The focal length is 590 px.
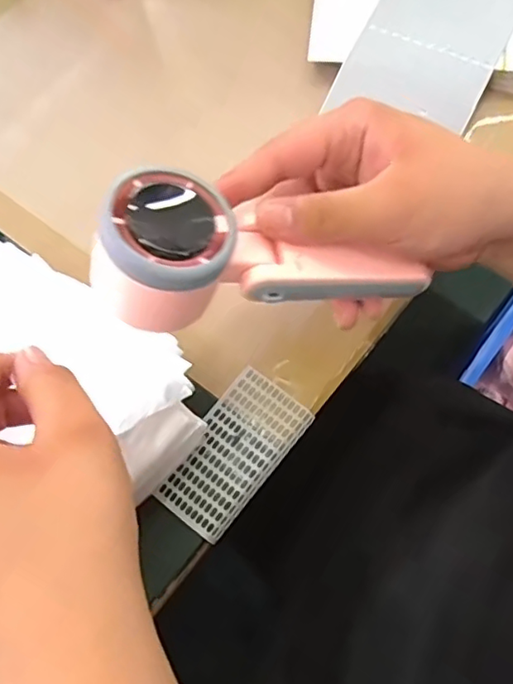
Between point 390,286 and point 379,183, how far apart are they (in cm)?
5.4

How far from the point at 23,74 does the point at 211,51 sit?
0.459ft

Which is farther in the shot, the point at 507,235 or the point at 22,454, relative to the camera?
the point at 507,235

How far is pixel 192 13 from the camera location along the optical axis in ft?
1.573

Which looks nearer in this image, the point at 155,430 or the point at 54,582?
the point at 54,582

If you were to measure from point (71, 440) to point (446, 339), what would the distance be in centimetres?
64.5

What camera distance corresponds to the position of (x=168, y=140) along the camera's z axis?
43.5 cm

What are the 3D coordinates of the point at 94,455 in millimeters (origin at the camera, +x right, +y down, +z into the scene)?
(-61, 43, 221)

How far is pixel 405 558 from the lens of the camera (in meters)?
0.370

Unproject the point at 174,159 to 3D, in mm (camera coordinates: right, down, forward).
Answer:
(-59, -130, 432)

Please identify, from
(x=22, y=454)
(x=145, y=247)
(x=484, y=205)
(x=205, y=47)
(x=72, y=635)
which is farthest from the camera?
(x=205, y=47)

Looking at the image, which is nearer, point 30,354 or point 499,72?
point 30,354

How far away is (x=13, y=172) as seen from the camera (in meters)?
0.424

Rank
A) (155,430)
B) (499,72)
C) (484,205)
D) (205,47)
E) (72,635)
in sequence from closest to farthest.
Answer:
(72,635) → (484,205) → (155,430) → (499,72) → (205,47)

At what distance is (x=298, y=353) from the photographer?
1.295 feet

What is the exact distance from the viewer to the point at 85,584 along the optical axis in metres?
0.193

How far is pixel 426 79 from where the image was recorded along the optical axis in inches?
16.73

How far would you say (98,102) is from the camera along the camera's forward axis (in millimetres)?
439

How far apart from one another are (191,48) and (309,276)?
27.7cm

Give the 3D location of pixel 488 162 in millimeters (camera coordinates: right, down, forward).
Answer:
(111, -85, 283)

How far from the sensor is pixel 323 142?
0.277 meters

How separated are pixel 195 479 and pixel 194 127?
0.255 metres

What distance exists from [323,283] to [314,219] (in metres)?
0.031
